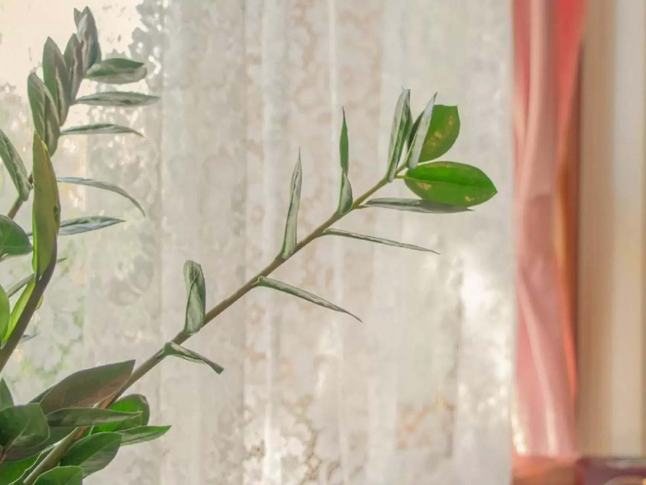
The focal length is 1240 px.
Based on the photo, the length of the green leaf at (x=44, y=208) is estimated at 9 centimetres.
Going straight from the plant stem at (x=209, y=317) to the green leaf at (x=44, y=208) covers 15 centimetres.
